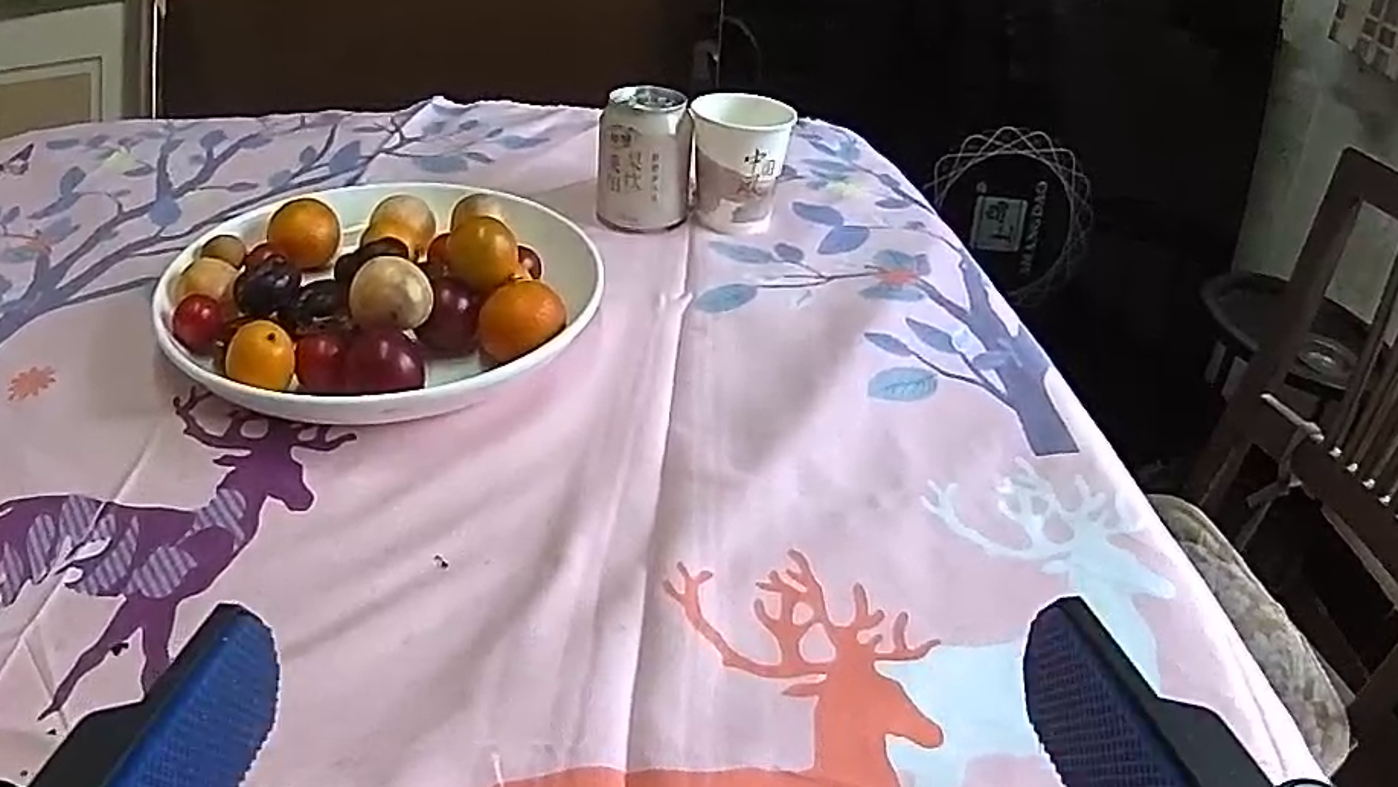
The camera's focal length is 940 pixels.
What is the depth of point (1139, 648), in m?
0.333
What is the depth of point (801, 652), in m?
0.345
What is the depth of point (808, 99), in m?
1.342
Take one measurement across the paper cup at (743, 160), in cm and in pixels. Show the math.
Physical span ≈ 10.2 cm
Opposite edges: (743, 93), (743, 232)
Span in the image = 232 - 93 = 139 px
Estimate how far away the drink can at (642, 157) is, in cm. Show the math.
Physical span ≈ 10.1 cm
Opposite edges: (642, 86), (642, 231)
Span in the image = 231 - 86 = 145 px
Distance from the camera = focal length × physical span / span in the image = 940 × 10.1 / 145 = 65.5 cm
